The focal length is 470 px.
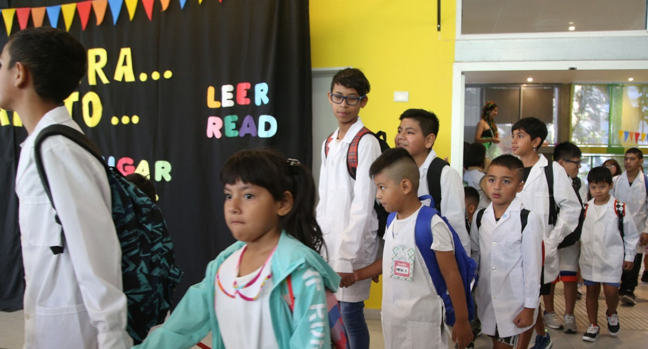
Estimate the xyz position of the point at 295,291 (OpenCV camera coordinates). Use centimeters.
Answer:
(-7, 29, 115)

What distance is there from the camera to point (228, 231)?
386 cm

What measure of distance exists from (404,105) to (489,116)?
5.65 feet

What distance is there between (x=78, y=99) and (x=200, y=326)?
3.74 m

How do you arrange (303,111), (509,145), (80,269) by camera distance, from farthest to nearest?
(509,145), (303,111), (80,269)

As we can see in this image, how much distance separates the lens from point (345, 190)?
2223 mm

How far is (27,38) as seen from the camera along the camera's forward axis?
128cm

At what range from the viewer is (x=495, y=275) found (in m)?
2.24

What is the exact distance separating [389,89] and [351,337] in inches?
85.3

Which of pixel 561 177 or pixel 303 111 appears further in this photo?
pixel 303 111

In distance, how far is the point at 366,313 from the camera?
3.78 meters

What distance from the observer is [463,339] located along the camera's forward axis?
1840 millimetres

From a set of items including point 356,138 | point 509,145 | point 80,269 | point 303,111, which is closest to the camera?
point 80,269

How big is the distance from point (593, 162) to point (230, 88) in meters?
4.38

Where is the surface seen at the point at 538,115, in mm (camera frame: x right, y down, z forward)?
(2524, -699, 5579)

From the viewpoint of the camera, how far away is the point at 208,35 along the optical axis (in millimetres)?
3862

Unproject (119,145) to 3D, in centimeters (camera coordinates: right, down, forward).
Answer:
(-182, -26, 420)

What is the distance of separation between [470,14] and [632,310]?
3001 millimetres

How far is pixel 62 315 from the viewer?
1.21 meters

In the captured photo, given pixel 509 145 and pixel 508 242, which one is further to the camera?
pixel 509 145

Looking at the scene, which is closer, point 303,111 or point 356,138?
point 356,138

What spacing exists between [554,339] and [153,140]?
3.54m

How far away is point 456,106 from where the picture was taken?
12.1 ft
